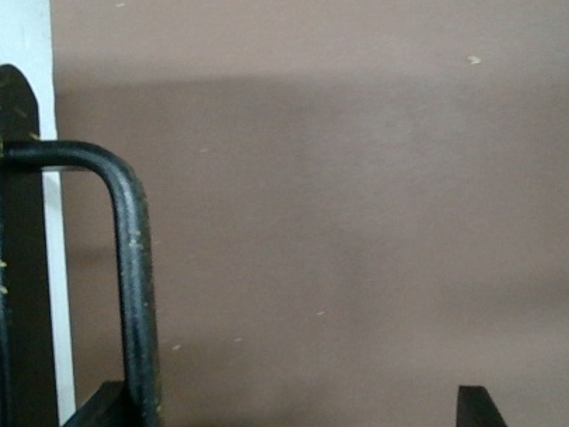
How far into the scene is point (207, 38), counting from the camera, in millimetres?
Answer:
~301 millimetres
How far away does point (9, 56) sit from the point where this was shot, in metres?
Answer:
~0.165 metres
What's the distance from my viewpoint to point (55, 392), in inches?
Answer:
~6.3 inches
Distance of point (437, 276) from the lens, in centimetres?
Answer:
~29.3 centimetres
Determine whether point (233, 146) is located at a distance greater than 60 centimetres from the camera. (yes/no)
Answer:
no
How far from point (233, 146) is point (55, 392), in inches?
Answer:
~6.6 inches
